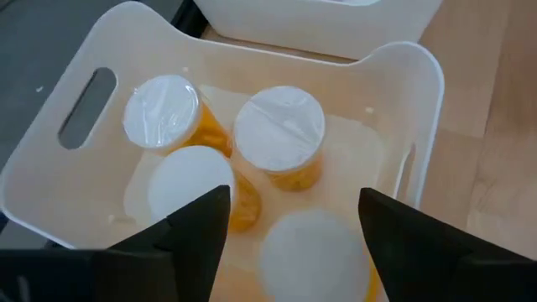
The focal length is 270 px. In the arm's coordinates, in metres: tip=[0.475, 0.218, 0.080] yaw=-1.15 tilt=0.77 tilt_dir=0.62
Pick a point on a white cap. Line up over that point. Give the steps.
White cap: pixel (278, 130)
Spot straight below the gripper: (298, 205)
Offset right in the picture ≈ -0.008 m
Offset up in the picture ≈ 0.036 m
Picture right, in the arm's axes = (cos(yaw), sin(yaw)) = (cos(-1.15), sin(-1.15)) = (0.408, -0.913)
Picture up, in the arm's axes = (-sin(yaw), cos(yaw)) = (0.913, 0.408)
Move = offset right × picture right + offset up × picture up = -0.008 × (0.408, -0.913) + 0.036 × (0.913, 0.408) = (0.030, 0.022) m
New position = tip + move = (0.475, 0.218) + (0.030, 0.022) = (0.505, 0.240) m
Distance to move = √(0.030² + 0.022²) = 0.037 m
Lined up already (within 0.02 m)? 0.037 ≥ 0.02, so no
